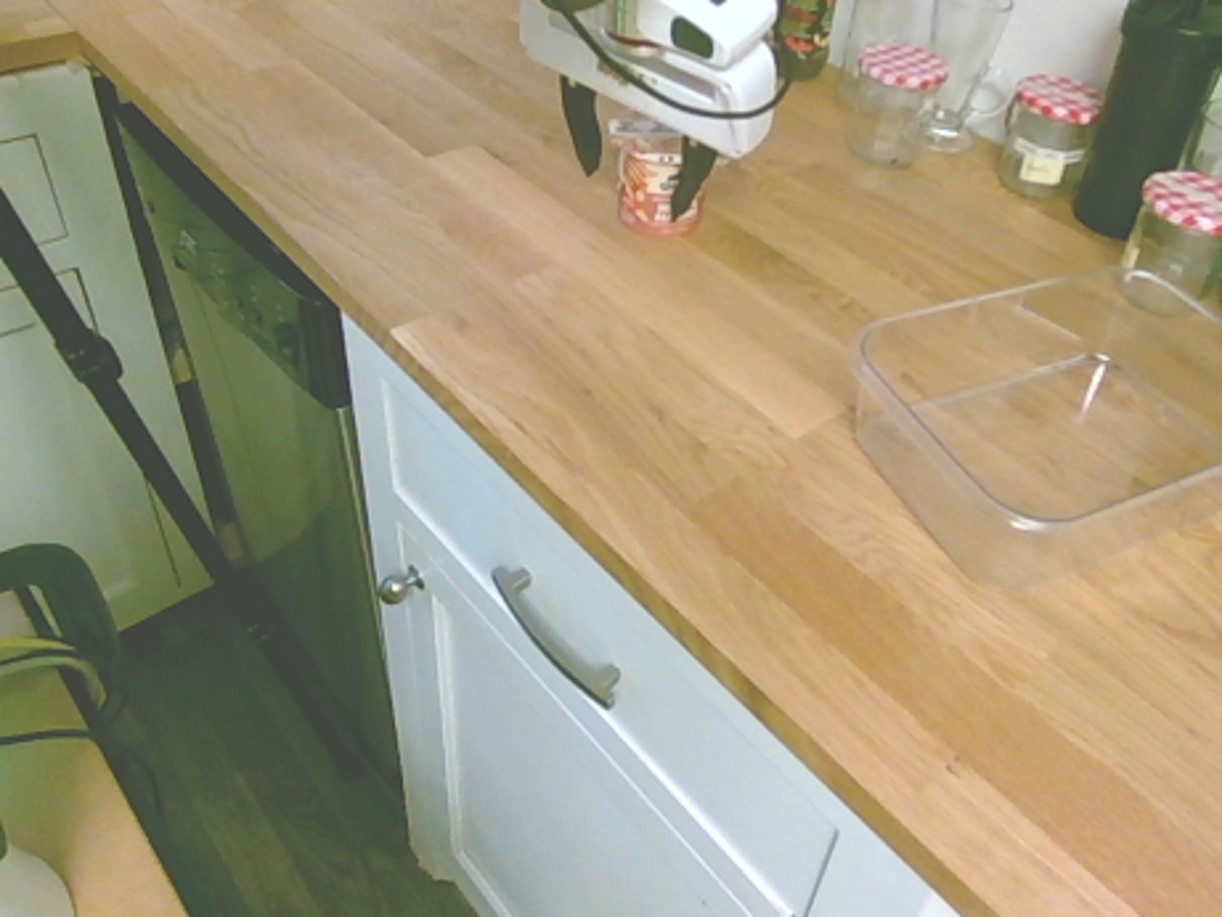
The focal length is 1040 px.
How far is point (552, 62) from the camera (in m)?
0.762
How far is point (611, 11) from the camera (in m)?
0.661
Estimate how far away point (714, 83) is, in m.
0.689
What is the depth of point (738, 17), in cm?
65.6
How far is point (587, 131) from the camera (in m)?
0.801
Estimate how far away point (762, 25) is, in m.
0.663
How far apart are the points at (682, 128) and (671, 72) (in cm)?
4.2
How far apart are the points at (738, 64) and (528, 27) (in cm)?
17.7
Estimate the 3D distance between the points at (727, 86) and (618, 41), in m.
0.082
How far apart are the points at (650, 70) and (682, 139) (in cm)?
5.8
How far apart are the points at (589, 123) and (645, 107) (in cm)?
7.4
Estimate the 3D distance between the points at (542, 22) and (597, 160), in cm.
12.9
